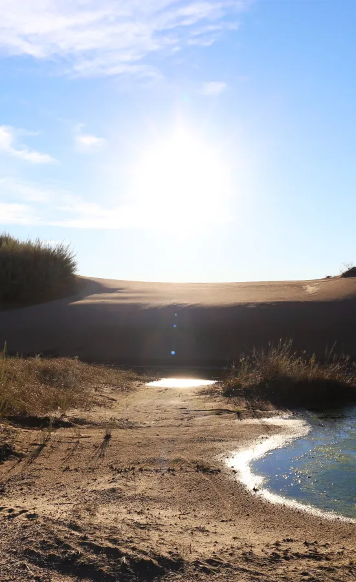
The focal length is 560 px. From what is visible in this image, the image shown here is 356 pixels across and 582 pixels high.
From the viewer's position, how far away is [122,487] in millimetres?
4422

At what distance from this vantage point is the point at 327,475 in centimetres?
515

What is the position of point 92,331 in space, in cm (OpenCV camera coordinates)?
(-231, 109, 1508)

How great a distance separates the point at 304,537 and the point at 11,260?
17.0 metres

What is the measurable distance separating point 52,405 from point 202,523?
4018 millimetres

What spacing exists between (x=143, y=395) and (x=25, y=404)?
2.66m

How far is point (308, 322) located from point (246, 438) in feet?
28.4

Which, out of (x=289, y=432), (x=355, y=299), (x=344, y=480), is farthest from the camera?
(x=355, y=299)

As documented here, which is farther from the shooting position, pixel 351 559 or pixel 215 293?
pixel 215 293

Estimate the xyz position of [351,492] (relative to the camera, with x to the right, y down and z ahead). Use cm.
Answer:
(147, 170, 472)

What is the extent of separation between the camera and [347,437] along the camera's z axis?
6531 mm

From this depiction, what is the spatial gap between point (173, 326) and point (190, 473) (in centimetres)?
1010

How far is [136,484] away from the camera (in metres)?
4.59

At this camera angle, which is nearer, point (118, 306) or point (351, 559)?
point (351, 559)

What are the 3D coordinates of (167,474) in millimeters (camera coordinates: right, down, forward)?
(-89, 1639, 4977)

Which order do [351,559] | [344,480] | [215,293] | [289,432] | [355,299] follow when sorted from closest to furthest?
[351,559] → [344,480] → [289,432] → [355,299] → [215,293]

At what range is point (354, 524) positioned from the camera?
397 cm

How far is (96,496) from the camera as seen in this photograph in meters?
4.15

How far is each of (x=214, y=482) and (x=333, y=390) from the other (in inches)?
187

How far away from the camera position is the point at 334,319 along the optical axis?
576 inches

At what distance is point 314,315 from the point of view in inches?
590

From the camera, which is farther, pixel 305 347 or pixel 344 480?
pixel 305 347

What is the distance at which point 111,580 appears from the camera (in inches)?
110
